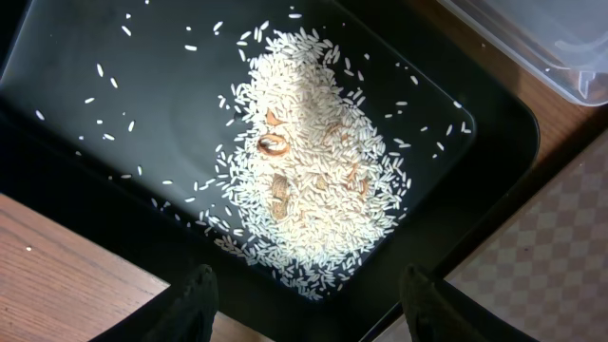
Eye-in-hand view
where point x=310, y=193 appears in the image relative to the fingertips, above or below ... above
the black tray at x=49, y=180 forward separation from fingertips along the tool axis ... 8.2 cm
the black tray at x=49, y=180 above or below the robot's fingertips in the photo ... above
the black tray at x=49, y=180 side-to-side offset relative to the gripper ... 14.5 cm to the left
